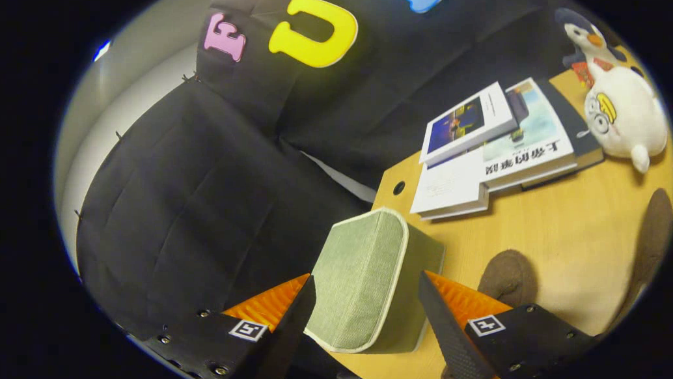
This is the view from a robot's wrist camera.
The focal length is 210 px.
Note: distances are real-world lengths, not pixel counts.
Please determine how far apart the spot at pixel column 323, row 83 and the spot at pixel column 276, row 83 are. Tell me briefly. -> About 25.4 centimetres apart.
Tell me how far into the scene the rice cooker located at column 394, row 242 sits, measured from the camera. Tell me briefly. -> I can't find the rice cooker in this picture.
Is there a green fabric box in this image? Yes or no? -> Yes.
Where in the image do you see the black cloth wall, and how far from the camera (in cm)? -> column 204, row 196, 89.9 centimetres
